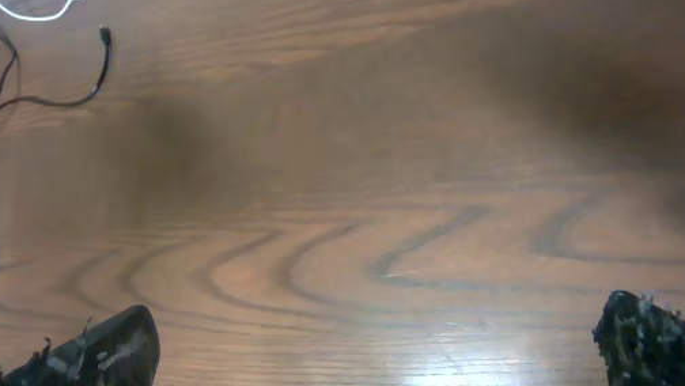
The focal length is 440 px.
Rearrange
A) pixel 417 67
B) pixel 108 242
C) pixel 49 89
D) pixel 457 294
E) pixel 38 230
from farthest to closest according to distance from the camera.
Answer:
1. pixel 49 89
2. pixel 38 230
3. pixel 108 242
4. pixel 417 67
5. pixel 457 294

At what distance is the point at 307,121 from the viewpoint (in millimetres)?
447

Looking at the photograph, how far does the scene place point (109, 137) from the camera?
567 mm

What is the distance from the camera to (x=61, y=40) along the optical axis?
65.4 centimetres

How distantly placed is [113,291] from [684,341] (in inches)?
21.69

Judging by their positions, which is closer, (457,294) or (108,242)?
(457,294)

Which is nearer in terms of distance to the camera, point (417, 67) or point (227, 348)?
point (417, 67)

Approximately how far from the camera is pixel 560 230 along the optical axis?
0.33 m

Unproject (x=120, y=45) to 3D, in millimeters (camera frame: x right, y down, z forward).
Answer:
(-295, -197, 595)

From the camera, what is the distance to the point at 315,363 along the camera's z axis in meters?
0.40

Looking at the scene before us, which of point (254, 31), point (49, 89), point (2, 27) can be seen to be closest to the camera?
point (254, 31)

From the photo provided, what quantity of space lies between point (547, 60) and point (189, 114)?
0.38 m

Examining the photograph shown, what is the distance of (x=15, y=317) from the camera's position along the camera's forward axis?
1.888 feet

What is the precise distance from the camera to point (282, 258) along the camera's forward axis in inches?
16.90

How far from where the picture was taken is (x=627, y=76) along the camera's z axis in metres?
0.33

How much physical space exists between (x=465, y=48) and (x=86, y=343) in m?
0.38

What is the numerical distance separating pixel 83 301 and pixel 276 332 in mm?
267

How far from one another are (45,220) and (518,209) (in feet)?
1.90

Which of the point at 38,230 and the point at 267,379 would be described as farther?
the point at 38,230

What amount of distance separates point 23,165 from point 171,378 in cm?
39.3

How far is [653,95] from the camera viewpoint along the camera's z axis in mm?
320

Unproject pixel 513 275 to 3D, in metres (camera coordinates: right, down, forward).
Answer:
(0.134, 0.064, 0.340)

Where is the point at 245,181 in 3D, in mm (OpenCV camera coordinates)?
(-100, -12, 466)
